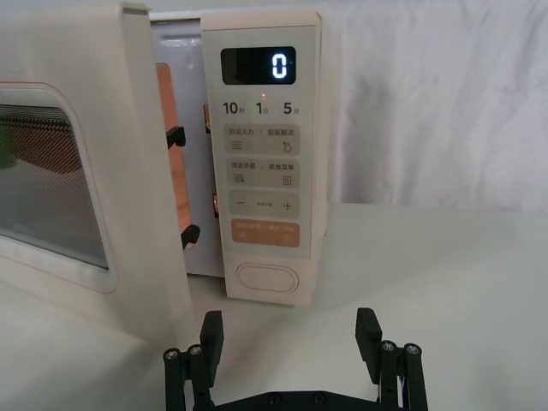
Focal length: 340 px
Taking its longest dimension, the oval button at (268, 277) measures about six centimetres.
